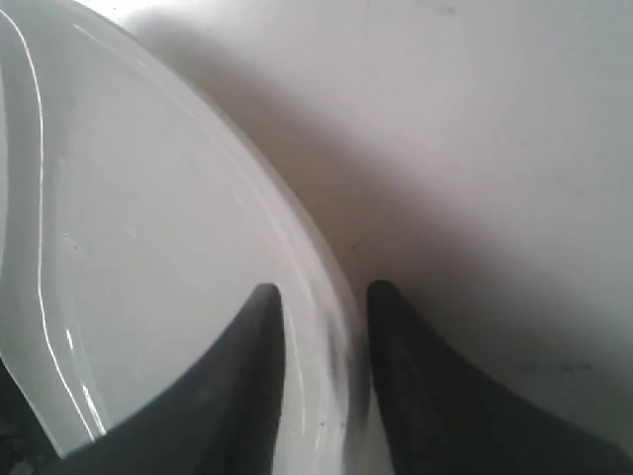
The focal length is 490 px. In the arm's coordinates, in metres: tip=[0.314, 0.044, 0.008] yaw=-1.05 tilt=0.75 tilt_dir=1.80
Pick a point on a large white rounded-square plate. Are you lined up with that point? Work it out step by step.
Large white rounded-square plate: pixel (149, 248)
Spot straight below the gripper: (357, 335)
Gap right in the image ≈ -0.101 m
Gap up in the image ≈ 0.007 m
Image right, in the arm's axes = (cos(yaw), sin(yaw)) = (cos(-1.05), sin(-1.05)) = (0.498, -0.867)
Image up, in the arm's axes = (-sin(yaw), cos(yaw)) = (0.867, 0.498)
Move = gap right * image right + gap up * image up = -0.101 * (0.498, -0.867) + 0.007 * (0.867, 0.498) = (-0.044, 0.091) m
Target = tip + move = (0.314, 0.044) + (-0.044, 0.091) = (0.270, 0.135) m
Length of the move = sqrt((-0.044)^2 + 0.091^2) = 0.101 m
Lined up (within 0.02 m)? 0.101 >= 0.02, so no
